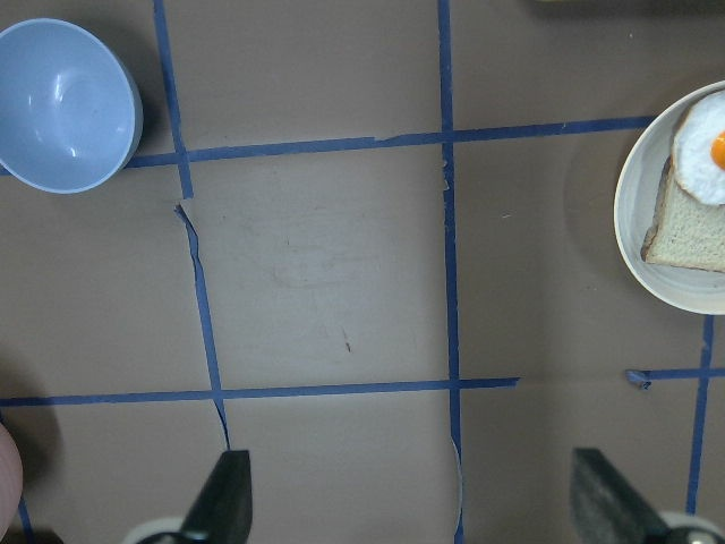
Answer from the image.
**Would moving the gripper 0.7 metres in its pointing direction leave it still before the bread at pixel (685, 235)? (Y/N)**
N.

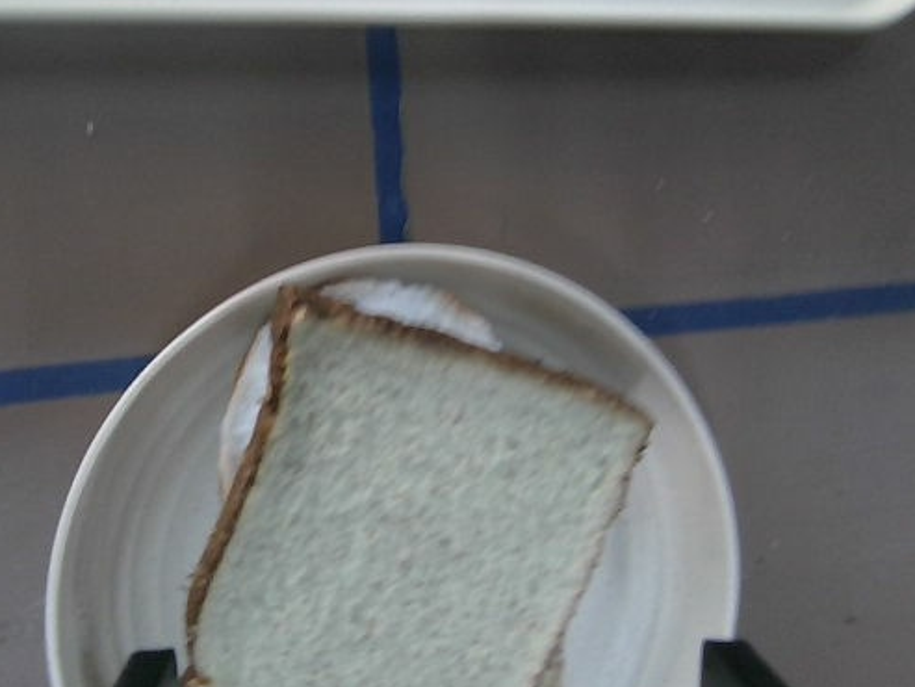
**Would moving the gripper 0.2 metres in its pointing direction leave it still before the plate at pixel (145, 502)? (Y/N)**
N.

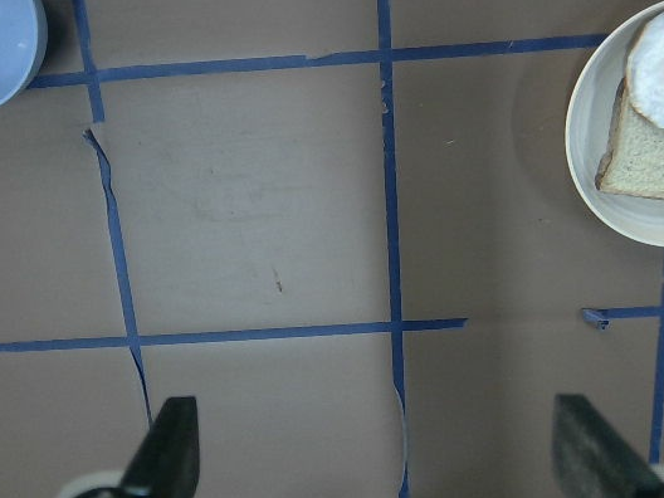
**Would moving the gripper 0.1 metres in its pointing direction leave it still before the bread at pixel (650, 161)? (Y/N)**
Y.

